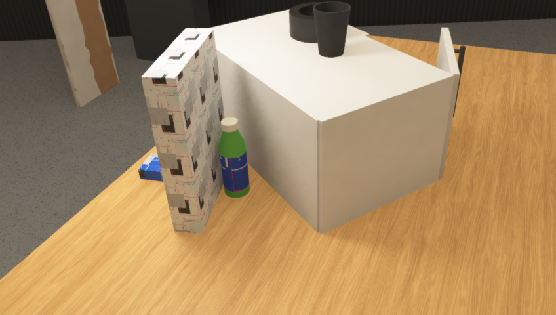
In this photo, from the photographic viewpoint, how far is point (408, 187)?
92.5 centimetres

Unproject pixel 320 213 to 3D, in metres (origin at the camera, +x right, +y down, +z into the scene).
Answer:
(0.071, 0.094, 0.834)

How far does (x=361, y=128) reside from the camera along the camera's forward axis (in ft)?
2.58

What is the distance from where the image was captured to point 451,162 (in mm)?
1015

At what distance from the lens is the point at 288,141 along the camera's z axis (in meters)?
0.84

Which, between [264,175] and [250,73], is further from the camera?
[264,175]

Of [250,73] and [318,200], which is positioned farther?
[250,73]

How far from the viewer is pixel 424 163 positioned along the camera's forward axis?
3.004ft

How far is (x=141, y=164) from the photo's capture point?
106.1 cm

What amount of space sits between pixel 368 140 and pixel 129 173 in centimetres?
51.1

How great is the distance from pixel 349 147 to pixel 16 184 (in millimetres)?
1922

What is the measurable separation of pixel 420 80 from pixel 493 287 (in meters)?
0.34

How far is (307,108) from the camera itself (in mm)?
770

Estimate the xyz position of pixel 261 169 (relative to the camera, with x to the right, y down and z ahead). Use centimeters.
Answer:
(-3.2, 2.4, 98.9)

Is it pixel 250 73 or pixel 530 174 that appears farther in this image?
pixel 530 174

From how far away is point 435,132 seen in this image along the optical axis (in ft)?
2.92

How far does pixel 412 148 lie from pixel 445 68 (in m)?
0.18
